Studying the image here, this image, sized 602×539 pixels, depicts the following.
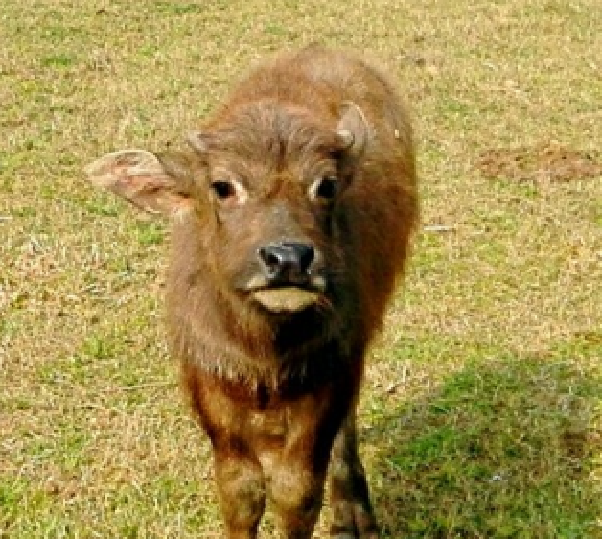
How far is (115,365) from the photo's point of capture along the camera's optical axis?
5.77 metres

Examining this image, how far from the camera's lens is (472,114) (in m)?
9.47

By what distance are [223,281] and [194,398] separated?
53cm

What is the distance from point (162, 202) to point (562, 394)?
2.55m

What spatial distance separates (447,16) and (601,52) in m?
1.75

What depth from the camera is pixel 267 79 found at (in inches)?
180

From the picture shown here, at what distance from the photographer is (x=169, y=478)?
492cm

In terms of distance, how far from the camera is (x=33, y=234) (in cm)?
697

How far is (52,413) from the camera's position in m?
5.35

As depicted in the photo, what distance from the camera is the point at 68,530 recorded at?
458cm

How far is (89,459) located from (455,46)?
23.3 feet

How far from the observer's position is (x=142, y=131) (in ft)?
28.8

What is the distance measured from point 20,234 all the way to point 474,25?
621cm

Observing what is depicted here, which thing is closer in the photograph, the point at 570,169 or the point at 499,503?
the point at 499,503

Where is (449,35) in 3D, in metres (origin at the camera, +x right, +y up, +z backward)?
(1.32, 2.09, -11.61)

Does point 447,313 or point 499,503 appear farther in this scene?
point 447,313

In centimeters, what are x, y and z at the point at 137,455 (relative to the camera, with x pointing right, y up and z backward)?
(-65, -74, -507)

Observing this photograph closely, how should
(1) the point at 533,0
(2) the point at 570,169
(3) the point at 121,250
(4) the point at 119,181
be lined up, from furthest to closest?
(1) the point at 533,0 → (2) the point at 570,169 → (3) the point at 121,250 → (4) the point at 119,181

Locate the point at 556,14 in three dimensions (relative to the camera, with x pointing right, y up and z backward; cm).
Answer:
(247, 247, -1265)

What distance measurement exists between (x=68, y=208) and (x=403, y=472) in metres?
3.14

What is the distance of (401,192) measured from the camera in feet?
15.3

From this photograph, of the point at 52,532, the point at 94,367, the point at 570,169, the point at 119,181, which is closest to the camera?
the point at 119,181
